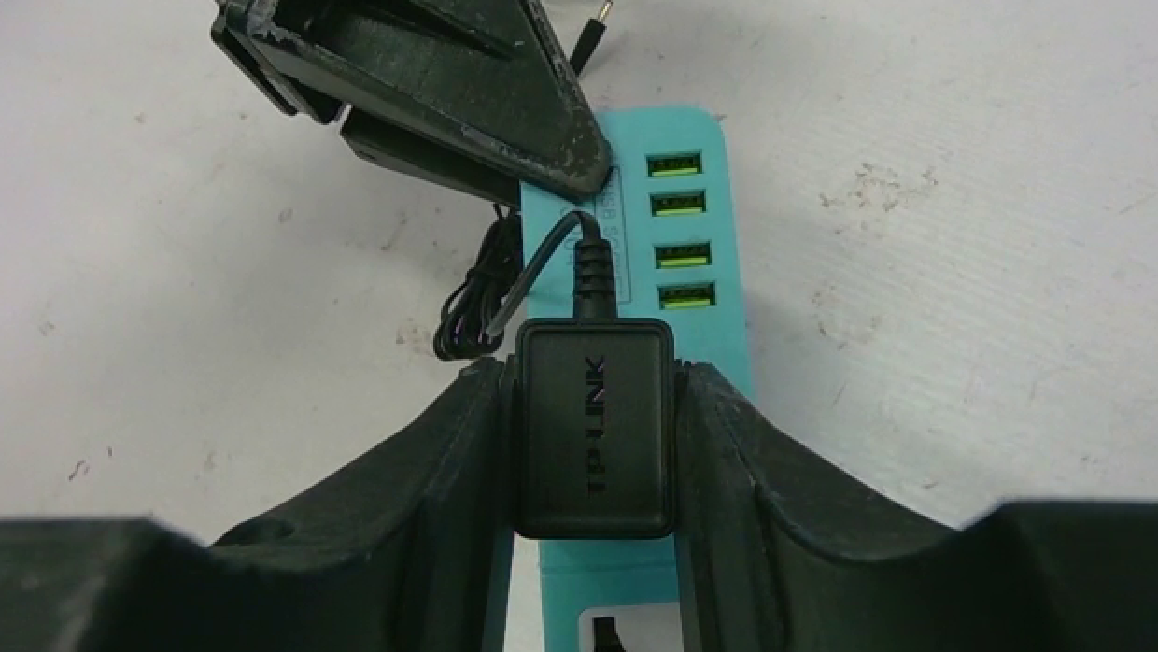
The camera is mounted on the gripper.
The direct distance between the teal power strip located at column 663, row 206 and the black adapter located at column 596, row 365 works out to 7 cm.
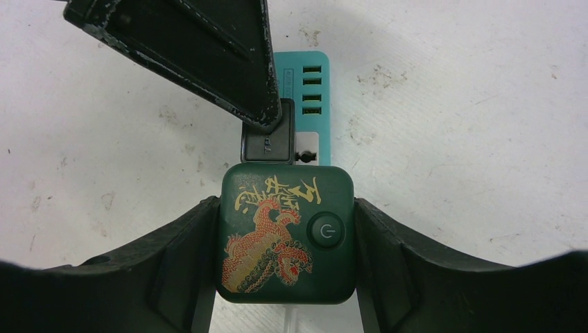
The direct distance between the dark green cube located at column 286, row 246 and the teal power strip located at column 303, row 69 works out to 14 cm.
